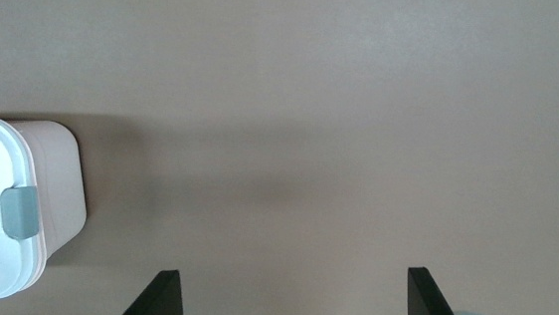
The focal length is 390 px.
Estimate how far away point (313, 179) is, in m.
0.620
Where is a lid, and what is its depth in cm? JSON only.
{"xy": [23, 252], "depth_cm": 48.7}
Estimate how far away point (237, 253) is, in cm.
64.6
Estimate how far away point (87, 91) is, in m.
0.606
